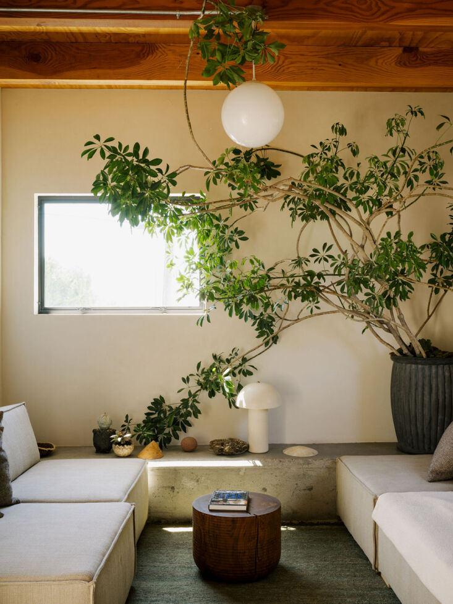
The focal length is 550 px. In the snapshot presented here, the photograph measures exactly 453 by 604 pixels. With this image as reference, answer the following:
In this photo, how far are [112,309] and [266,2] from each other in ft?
7.43

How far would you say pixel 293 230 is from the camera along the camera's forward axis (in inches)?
157

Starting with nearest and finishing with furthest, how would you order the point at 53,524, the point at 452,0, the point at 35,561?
the point at 35,561
the point at 53,524
the point at 452,0

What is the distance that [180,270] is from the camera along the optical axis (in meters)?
3.98

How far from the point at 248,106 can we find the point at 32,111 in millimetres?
2423

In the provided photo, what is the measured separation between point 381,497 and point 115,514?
4.02 ft

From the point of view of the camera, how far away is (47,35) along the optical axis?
340 cm

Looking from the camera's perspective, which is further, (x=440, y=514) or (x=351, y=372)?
(x=351, y=372)

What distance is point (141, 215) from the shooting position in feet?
9.11

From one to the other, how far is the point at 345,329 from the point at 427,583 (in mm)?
2185

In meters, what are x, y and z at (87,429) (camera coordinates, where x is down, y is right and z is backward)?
(0.91, -1.00, -3.96)

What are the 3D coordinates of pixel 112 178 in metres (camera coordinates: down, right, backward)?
(-0.60, -0.55, -2.67)

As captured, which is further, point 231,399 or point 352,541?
point 231,399

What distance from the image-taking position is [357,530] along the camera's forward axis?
3.01 m

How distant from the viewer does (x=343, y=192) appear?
3.55 meters

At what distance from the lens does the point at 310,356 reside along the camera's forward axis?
4.00 meters

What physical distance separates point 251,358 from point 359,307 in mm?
919

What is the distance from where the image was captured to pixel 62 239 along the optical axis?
160 inches

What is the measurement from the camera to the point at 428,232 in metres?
4.03

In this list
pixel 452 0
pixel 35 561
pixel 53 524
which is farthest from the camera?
pixel 452 0

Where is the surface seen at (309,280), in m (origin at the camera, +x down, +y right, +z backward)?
(-0.14, 0.52, -3.50)

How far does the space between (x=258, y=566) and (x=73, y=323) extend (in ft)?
6.97

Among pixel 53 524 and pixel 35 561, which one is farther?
pixel 53 524
